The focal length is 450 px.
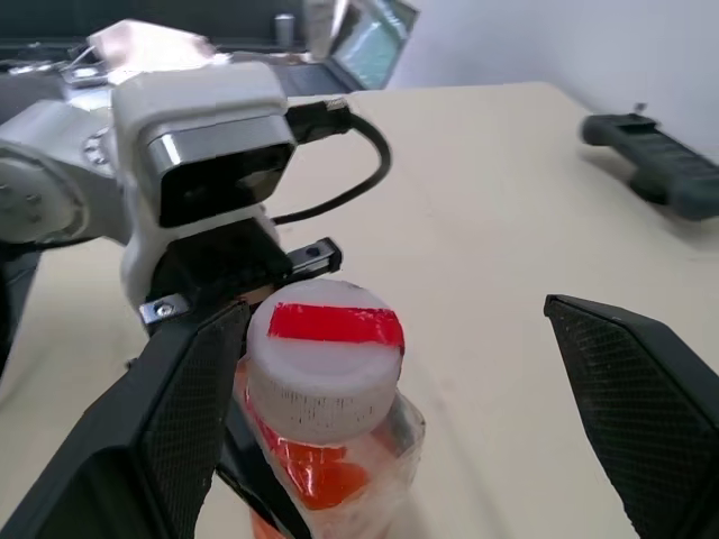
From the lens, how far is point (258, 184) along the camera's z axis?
14.9cm

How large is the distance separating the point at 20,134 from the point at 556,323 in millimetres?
242

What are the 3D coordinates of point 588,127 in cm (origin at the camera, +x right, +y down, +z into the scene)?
(30.5, -18.6, 57.8)

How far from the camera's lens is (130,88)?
118 mm

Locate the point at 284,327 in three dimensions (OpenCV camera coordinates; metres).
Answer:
(-0.017, 0.014, 0.107)

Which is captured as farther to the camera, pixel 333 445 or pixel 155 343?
pixel 333 445

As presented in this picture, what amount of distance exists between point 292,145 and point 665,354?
0.346 ft

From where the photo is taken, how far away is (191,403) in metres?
0.07

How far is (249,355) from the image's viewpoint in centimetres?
10.6

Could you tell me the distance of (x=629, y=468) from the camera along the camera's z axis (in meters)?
0.07

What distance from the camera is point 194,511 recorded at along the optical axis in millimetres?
70

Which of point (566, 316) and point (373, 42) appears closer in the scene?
point (566, 316)

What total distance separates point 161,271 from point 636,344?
0.15 meters

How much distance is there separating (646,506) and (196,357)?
0.248ft

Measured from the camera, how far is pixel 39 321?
336mm

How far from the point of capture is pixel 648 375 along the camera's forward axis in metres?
0.07

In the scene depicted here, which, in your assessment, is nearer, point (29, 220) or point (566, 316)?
point (566, 316)

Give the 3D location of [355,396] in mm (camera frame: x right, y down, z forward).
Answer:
(0, 28, 98)

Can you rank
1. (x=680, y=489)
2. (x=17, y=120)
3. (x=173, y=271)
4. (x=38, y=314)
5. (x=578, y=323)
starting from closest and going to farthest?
(x=680, y=489)
(x=578, y=323)
(x=173, y=271)
(x=17, y=120)
(x=38, y=314)

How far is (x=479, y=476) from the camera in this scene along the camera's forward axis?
272 millimetres

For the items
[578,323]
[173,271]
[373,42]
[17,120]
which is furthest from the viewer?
[373,42]
